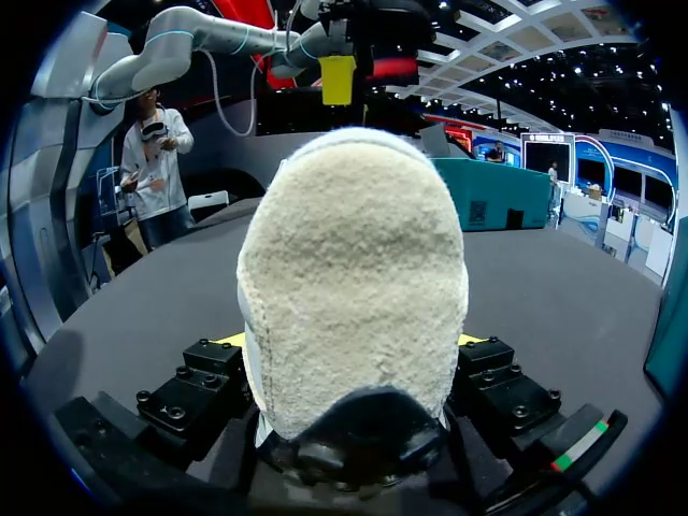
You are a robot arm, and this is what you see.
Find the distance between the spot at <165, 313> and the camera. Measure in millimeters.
170 mm from the camera.

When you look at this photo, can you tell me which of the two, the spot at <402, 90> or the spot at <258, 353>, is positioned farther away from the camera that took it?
The spot at <402, 90> is further away.

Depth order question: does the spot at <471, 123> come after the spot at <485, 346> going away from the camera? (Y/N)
Y

